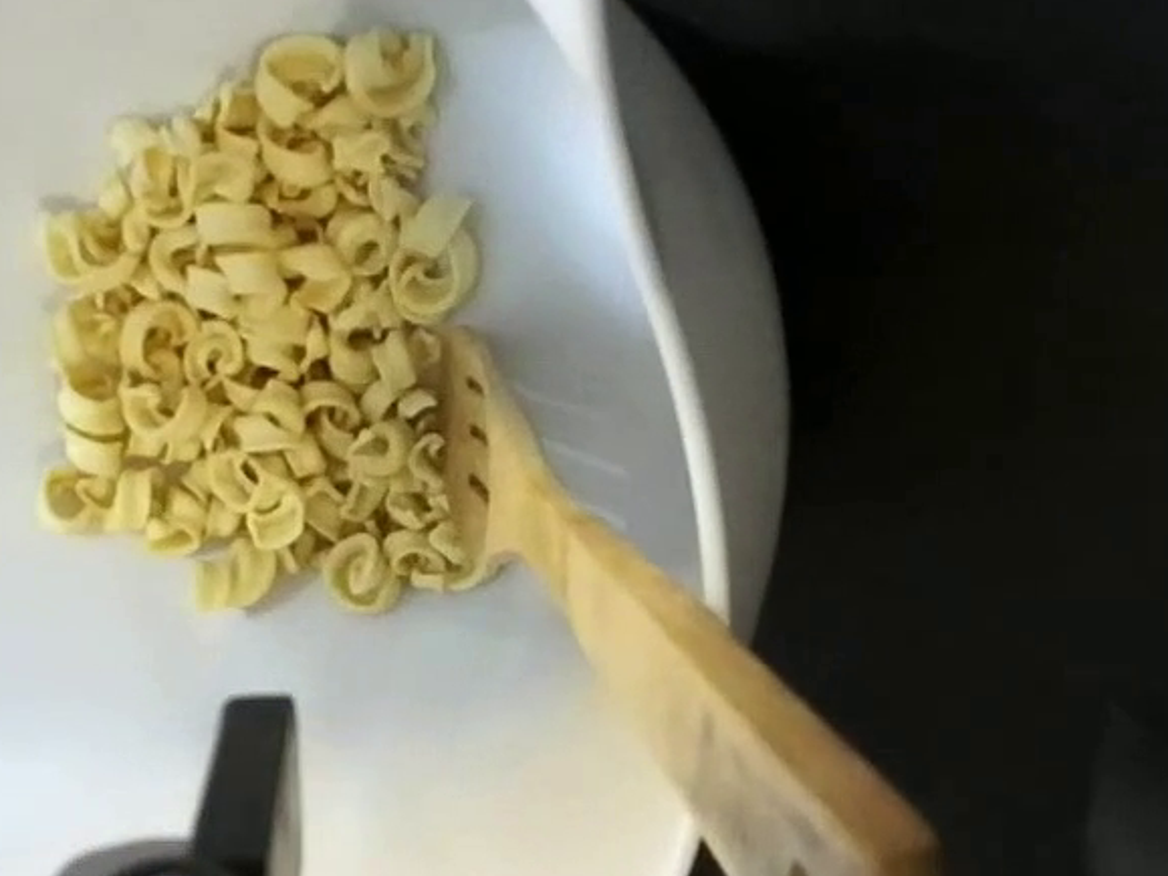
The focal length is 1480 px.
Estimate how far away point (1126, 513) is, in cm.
33.4
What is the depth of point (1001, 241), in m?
0.325
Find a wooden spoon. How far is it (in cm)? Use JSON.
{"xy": [830, 854], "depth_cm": 14.6}
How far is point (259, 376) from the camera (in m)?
0.418
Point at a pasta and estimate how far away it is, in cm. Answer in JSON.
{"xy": [265, 269], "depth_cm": 39.7}
